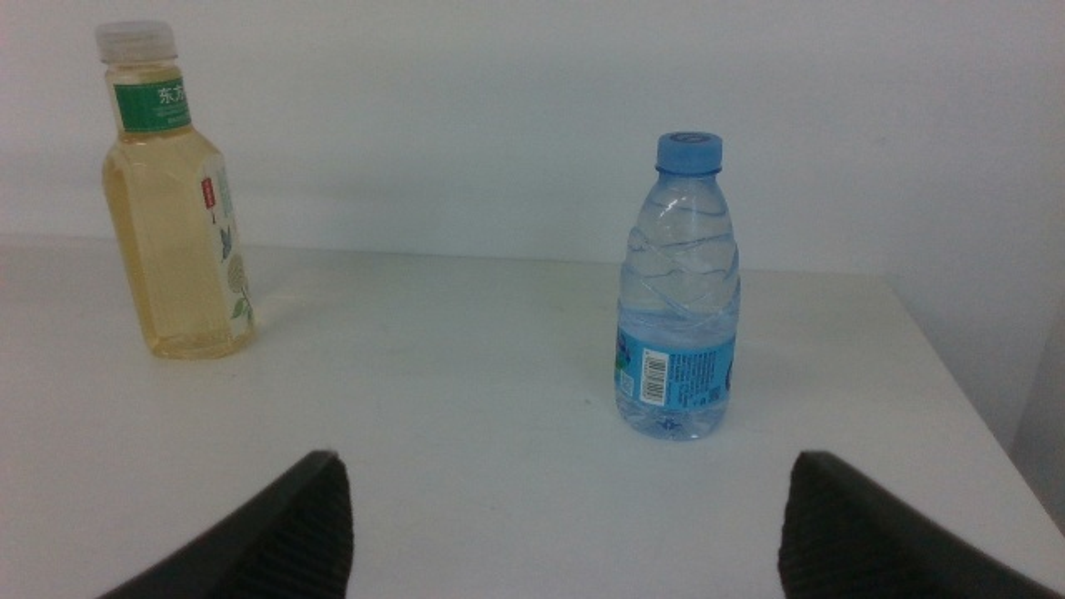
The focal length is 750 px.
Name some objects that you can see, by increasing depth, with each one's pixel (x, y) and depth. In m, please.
1. clear blue water bottle: [679, 300], 0.382 m
2. yellow tea bottle: [167, 190], 0.450 m

